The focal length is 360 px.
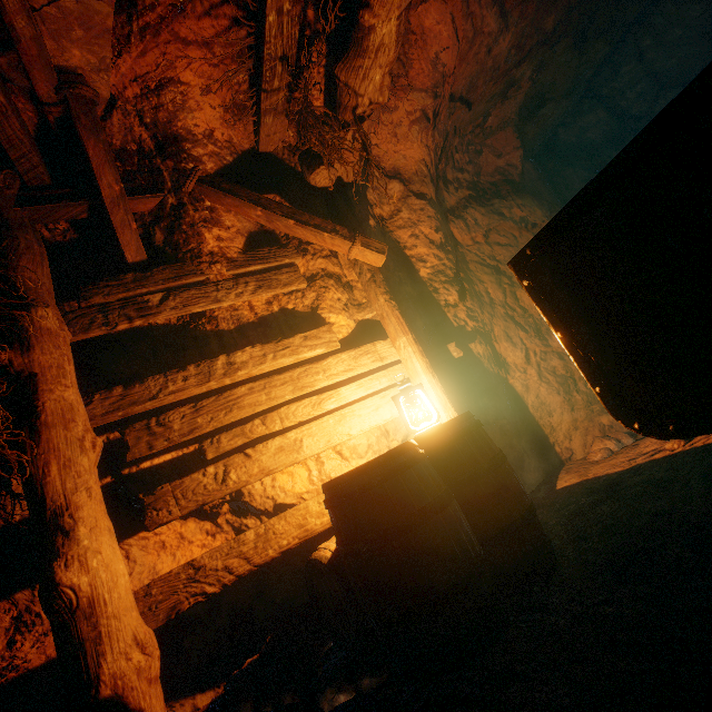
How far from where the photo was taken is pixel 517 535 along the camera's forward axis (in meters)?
2.03

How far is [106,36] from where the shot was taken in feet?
7.97

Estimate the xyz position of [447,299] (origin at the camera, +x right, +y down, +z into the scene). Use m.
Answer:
(1.07, -0.65, 4.15)

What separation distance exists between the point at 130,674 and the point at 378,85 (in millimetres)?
4175

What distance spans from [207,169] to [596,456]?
15.9 ft

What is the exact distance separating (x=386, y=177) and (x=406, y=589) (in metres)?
4.12

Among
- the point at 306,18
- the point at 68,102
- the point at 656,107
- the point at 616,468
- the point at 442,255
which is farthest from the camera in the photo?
the point at 656,107

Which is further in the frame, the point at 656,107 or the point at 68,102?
the point at 656,107

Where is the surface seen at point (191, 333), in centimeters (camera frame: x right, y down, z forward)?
(-145, -20, 315)

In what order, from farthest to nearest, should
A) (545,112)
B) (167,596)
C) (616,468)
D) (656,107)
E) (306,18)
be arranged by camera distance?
(656,107)
(545,112)
(616,468)
(306,18)
(167,596)

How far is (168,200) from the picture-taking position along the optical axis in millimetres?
3131

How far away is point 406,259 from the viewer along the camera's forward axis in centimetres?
421

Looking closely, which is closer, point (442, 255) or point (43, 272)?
point (43, 272)

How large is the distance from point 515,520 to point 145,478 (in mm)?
2700

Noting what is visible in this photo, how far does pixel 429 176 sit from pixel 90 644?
16.4 feet

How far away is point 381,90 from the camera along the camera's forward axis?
292cm

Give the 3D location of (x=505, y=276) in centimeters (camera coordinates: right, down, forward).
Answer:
(203, -108, 484)

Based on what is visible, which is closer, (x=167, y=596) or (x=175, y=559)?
(x=167, y=596)

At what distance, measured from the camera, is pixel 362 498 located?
1790 mm

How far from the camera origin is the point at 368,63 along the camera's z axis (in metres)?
2.75

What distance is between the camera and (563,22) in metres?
4.21

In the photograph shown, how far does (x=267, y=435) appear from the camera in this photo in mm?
3076

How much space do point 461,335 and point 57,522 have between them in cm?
374
